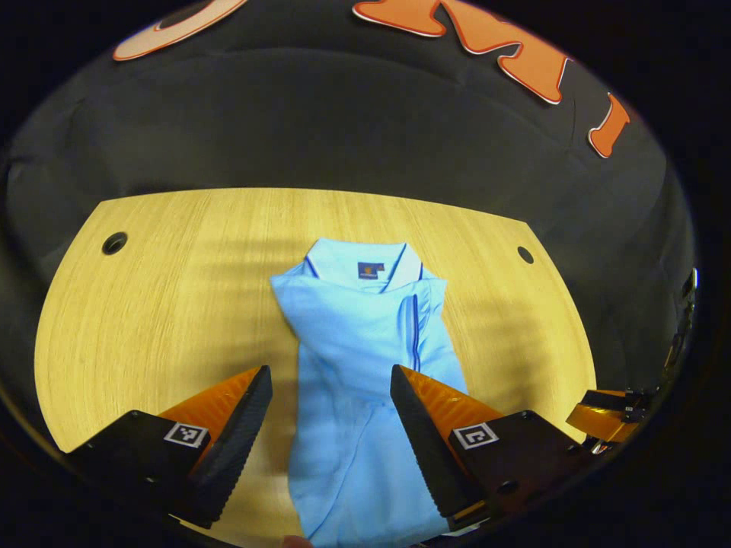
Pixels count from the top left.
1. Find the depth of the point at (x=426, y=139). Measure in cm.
About 32.9 cm
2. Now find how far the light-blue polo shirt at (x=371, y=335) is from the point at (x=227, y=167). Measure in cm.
About 37.7 cm
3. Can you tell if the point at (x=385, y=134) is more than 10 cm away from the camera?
Yes
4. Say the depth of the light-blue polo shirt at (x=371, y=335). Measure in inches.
About 11.4 in
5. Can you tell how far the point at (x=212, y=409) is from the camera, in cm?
About 7.8 cm
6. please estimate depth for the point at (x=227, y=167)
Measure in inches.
About 12.8 in
